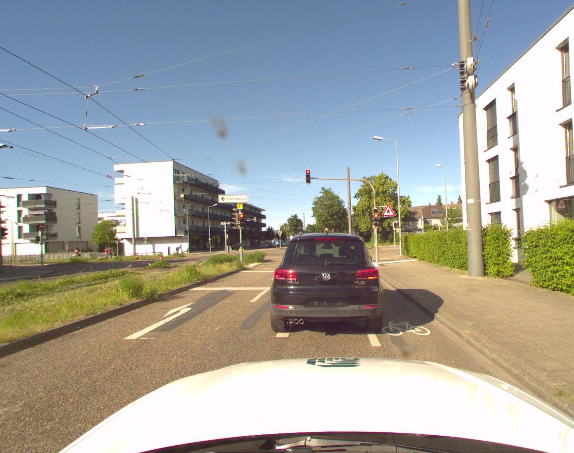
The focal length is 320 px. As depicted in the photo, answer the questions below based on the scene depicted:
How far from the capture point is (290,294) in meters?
4.81

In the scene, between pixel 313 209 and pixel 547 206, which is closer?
pixel 547 206

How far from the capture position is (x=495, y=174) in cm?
1578

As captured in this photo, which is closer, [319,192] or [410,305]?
[410,305]

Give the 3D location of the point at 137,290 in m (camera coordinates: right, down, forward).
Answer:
(-3.62, 1.58, 8.53)

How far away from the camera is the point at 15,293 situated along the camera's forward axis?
36.4 ft

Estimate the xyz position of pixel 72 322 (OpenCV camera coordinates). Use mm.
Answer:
(-3706, 1677, 6183)

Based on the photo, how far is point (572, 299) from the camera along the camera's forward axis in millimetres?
5848

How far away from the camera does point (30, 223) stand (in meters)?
65.0

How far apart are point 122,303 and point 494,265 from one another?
10.6 m

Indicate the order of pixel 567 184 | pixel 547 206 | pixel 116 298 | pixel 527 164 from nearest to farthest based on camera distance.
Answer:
1. pixel 116 298
2. pixel 567 184
3. pixel 547 206
4. pixel 527 164

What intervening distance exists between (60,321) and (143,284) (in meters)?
2.38

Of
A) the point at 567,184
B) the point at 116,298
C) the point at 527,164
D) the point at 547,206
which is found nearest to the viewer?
the point at 116,298

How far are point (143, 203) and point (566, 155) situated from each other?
201ft

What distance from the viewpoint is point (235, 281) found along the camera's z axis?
12052 mm

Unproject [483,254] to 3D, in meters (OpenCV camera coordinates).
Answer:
(6.60, 0.93, 9.98)

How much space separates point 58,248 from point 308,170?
65767mm

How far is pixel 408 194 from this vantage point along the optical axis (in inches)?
1927

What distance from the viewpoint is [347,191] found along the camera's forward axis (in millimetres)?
51071

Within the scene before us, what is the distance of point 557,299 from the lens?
5848mm

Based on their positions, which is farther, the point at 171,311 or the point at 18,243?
the point at 18,243

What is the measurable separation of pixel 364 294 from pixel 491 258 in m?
7.48

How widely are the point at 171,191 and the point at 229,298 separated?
55.2 metres
